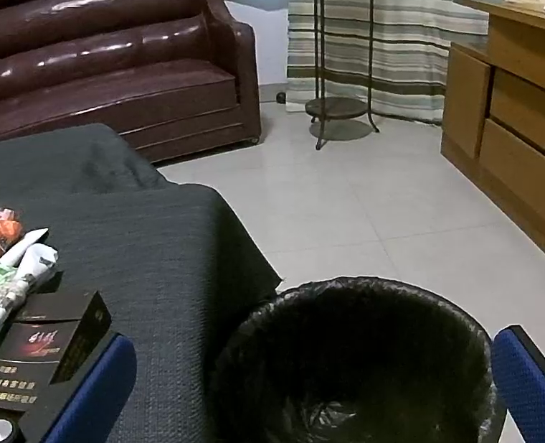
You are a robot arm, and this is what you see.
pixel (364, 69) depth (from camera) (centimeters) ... 199.1
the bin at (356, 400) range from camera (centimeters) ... 43.1
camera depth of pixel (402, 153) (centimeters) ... 179.6
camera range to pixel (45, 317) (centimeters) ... 21.1
